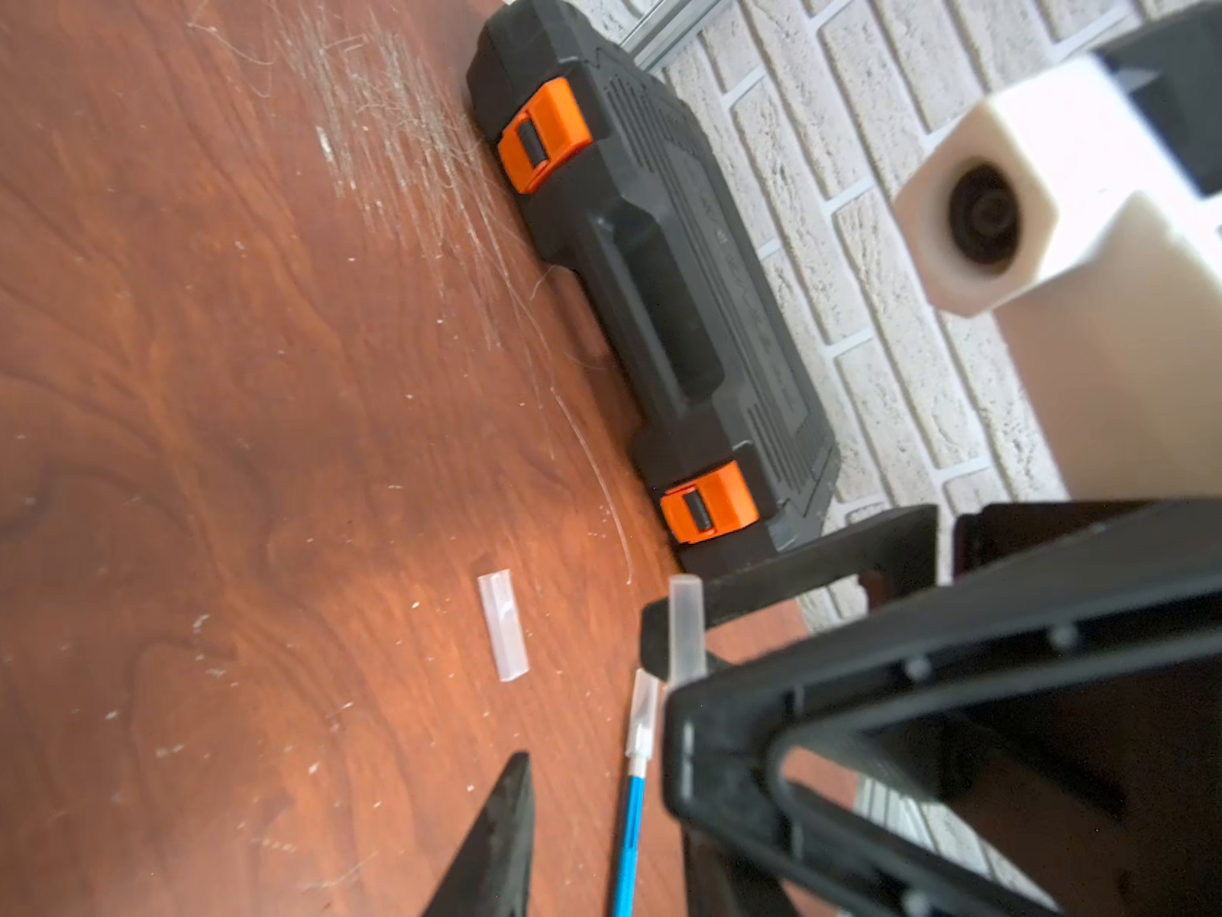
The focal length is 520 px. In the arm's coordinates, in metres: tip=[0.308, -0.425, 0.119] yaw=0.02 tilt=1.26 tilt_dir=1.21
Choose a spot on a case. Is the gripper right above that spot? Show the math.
Case: pixel (651, 261)
Where the gripper would land: (341, 802)
Error right in the image ≈ 0.076 m
Error up in the image ≈ 0.265 m
Image right, in the arm's axes = (cos(yaw), sin(yaw)) = (cos(0.02), sin(0.02)) = (1.000, 0.020)
Image up, in the arm's axes = (-sin(yaw), cos(yaw)) = (-0.020, 1.000)
Move = error right × image right + error up × image up = 0.076 × (1.000, 0.020) + 0.265 × (-0.020, 1.000) = (0.071, 0.267) m
New position = tip + move = (0.308, -0.425) + (0.071, 0.267) = (0.379, -0.158) m
Length of the move = √(0.071² + 0.267²) = 0.276 m
Lined up (within 0.02 m)? 0.276 ≥ 0.02, so no
